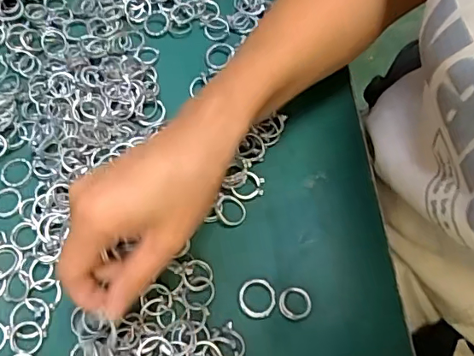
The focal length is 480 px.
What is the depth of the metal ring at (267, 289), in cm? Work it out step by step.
Edge pixels: (257, 278), (257, 319)
Actual size ≈ 2.6 cm
Size in pixels = 319 − 278 = 41 px
Depth = focal length × actual size / size in pixels = 480 × 2.6 / 41 = 30.4 cm
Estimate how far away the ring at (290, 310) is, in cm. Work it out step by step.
Edge pixels: (277, 304), (312, 304)
Actual size ≈ 2.2 cm
Size in pixels = 312 − 277 = 35 px
Depth = focal length × actual size / size in pixels = 480 × 2.2 / 35 = 30.2 cm
